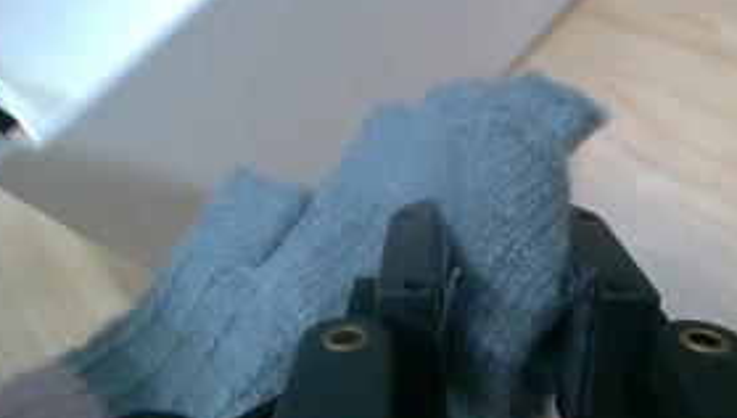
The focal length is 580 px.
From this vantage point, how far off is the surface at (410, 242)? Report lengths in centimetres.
9.0

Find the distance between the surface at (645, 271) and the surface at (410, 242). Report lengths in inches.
7.0

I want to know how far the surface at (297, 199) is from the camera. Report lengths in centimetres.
15.3

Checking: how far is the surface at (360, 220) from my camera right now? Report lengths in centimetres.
12.6

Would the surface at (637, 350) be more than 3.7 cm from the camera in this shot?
Yep.

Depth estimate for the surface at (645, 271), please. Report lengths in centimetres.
22.9

